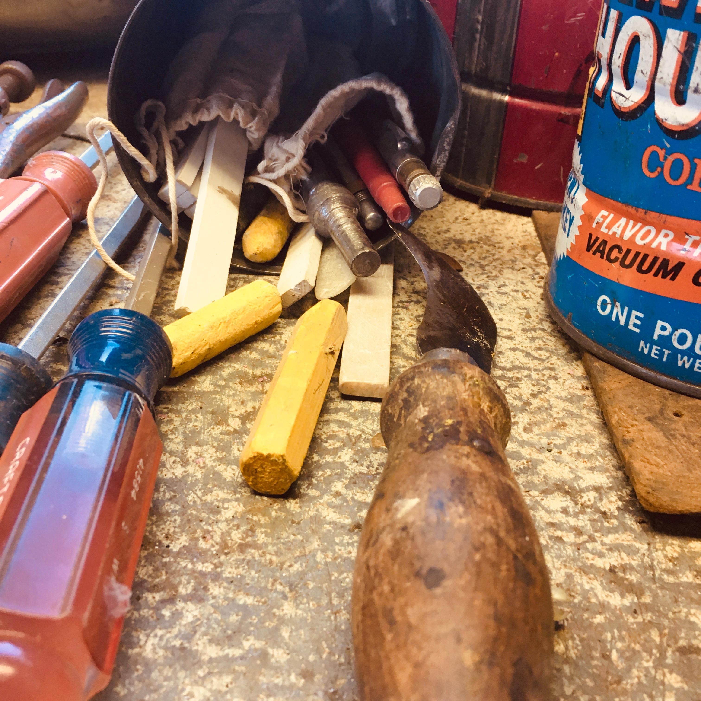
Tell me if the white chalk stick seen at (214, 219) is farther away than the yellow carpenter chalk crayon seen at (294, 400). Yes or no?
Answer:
yes
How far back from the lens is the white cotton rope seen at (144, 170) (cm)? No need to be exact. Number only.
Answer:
27
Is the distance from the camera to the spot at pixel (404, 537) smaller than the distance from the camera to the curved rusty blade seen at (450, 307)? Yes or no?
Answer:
yes
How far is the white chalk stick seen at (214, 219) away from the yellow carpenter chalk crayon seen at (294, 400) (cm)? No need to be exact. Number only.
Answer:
8
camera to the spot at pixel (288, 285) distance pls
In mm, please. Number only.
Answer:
260
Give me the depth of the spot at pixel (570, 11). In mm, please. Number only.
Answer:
280
